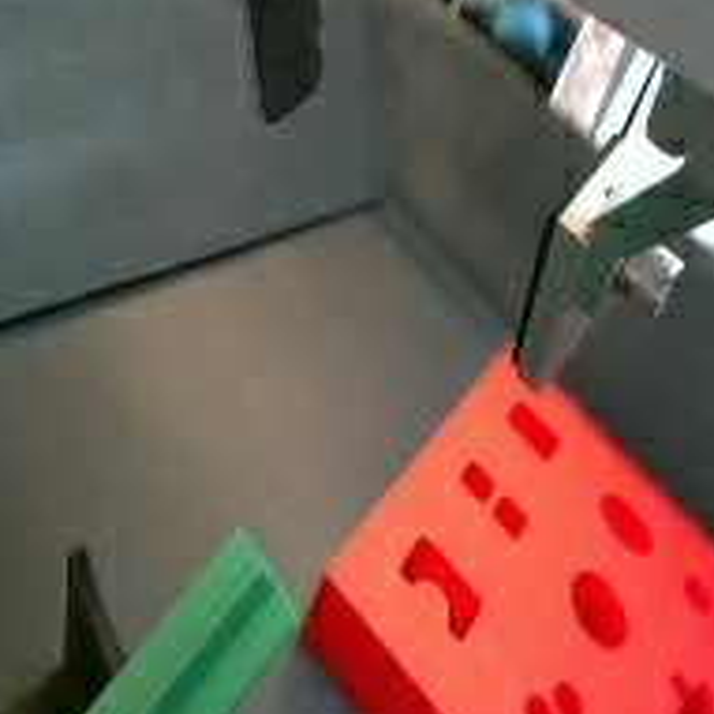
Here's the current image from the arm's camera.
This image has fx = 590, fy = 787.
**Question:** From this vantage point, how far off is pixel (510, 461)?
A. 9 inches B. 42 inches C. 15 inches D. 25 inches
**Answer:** C

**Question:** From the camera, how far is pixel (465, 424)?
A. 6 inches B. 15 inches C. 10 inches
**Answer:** B

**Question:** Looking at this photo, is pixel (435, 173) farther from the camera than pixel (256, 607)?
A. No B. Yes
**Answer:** B

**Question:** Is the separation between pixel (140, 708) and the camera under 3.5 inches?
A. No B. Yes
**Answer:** A

